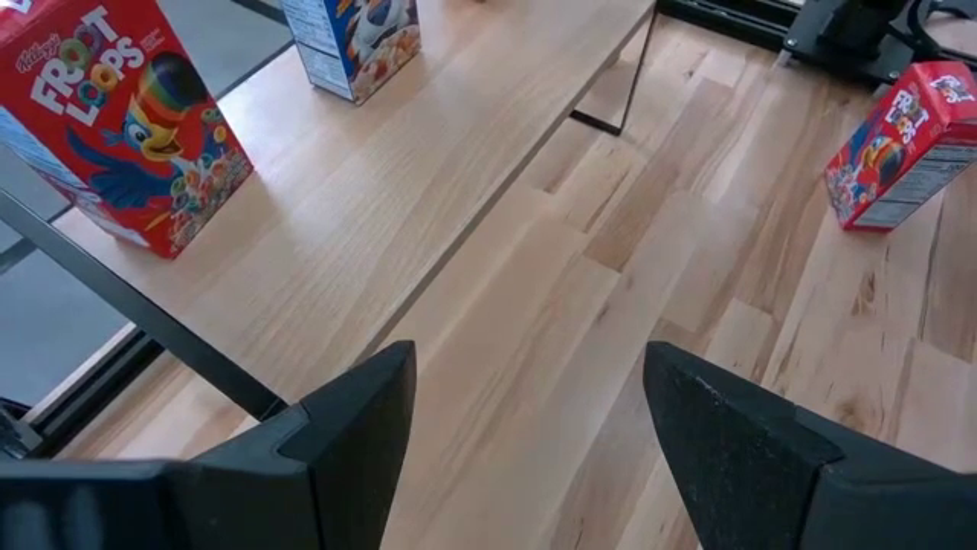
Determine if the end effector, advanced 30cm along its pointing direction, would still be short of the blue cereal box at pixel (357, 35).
no
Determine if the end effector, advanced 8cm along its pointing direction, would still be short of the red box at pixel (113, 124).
yes
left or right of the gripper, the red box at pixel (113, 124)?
The answer is left.
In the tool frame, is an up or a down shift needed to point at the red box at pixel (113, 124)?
The gripper should go up.
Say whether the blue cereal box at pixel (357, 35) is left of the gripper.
yes
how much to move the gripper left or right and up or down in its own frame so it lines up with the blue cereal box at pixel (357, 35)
Move 8.9cm to the left and 9.1cm up.
